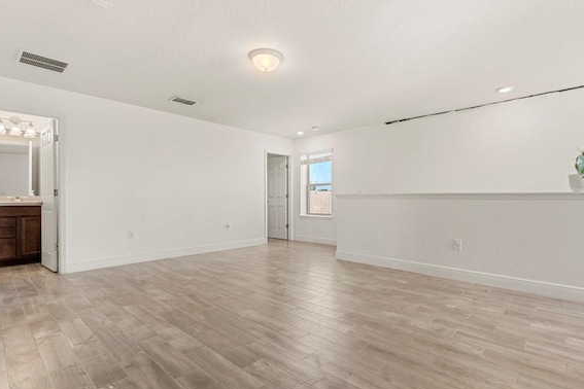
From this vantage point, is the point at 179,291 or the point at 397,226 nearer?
the point at 179,291

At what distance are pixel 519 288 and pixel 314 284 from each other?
7.47 ft

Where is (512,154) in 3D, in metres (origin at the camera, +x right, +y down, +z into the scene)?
(3.30, -0.59, 4.27)

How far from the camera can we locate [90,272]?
162 inches

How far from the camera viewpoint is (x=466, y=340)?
2.02 m

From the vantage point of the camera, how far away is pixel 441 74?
3.43 m

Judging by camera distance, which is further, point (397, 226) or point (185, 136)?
point (185, 136)

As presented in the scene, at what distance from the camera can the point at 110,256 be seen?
176 inches

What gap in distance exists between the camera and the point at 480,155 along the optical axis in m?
4.56

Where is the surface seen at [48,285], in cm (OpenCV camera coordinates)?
(-283, 107, 352)

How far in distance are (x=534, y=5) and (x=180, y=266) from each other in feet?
16.0

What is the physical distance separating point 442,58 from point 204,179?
170 inches

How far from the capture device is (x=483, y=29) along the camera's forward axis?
251 centimetres

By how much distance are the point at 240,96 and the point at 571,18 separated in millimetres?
3571

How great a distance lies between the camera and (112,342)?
6.79 feet

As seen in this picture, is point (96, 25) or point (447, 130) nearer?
point (96, 25)

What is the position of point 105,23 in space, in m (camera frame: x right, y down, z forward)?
(-1.54, -1.42, 2.54)

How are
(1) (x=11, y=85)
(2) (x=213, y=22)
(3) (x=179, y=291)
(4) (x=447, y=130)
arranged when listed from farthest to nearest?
1. (4) (x=447, y=130)
2. (1) (x=11, y=85)
3. (3) (x=179, y=291)
4. (2) (x=213, y=22)

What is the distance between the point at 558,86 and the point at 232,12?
420 cm

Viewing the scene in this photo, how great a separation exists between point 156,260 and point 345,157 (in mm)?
4120

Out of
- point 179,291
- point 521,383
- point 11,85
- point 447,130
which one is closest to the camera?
point 521,383

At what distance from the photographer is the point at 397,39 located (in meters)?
2.70

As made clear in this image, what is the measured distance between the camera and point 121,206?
4618 millimetres
